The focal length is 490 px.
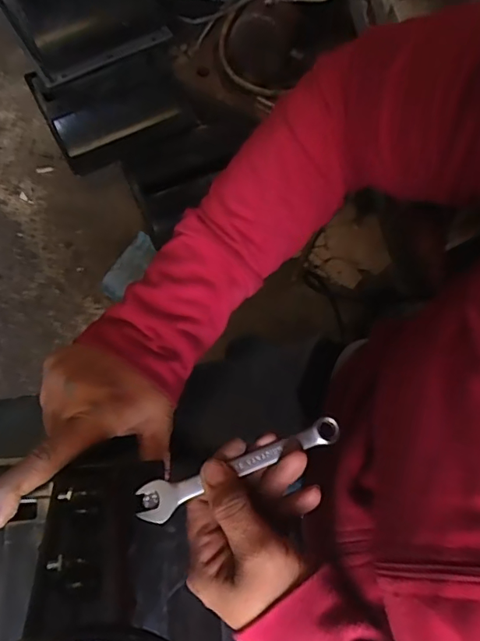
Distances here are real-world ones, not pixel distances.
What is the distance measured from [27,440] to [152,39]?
780mm

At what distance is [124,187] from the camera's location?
90.6 cm

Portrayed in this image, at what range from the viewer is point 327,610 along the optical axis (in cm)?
24.8

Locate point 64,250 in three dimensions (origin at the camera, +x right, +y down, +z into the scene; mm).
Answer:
(-323, -128, 896)

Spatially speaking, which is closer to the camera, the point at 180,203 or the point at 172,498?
the point at 172,498

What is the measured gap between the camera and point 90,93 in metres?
0.850

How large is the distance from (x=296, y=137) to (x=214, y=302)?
12.1cm

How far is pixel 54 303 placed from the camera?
871 millimetres

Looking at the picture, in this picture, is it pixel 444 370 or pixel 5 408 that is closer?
pixel 444 370

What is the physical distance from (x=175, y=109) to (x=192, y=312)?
68.8 centimetres

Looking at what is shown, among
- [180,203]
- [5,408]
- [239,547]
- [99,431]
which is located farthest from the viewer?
[180,203]

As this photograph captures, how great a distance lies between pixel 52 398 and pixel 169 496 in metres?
0.095

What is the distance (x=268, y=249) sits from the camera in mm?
344

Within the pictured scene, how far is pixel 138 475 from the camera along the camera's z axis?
0.979 ft

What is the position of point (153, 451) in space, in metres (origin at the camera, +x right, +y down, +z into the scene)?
(-0.056, 0.085, 0.317)

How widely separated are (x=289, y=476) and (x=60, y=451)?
0.444 ft

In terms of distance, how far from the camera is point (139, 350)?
31.7 centimetres

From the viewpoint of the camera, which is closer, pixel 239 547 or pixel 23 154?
pixel 239 547

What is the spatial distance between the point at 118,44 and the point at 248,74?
236 mm

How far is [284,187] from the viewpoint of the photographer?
0.328 m

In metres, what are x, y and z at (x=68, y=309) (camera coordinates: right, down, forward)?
(-0.305, -0.020, 0.867)

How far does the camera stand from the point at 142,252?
89.6 cm

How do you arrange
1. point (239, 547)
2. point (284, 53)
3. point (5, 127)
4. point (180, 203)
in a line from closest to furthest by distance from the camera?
1. point (239, 547)
2. point (180, 203)
3. point (284, 53)
4. point (5, 127)
